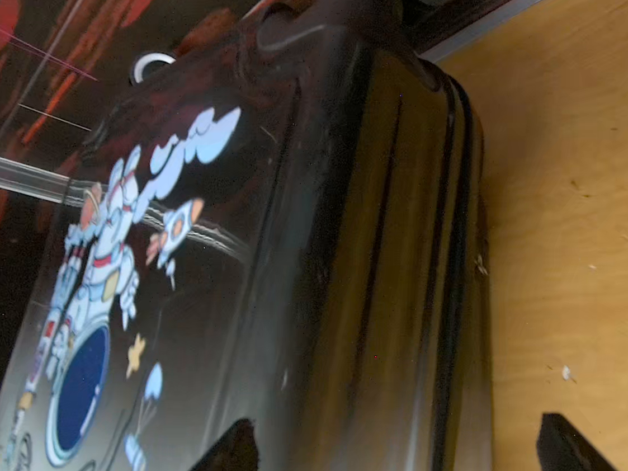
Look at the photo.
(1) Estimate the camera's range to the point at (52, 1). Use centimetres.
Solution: Close to 40.7 cm.
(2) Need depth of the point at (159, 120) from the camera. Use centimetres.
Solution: That's 27.2 cm.
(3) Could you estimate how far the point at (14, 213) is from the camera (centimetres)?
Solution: 74.8 cm from the camera.
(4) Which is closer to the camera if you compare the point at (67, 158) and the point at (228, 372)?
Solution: The point at (228, 372) is nearer the lens.
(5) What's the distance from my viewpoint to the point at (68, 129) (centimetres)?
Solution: 62.4 cm, roughly.
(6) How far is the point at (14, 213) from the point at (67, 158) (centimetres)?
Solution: That's roughly 13.7 cm.
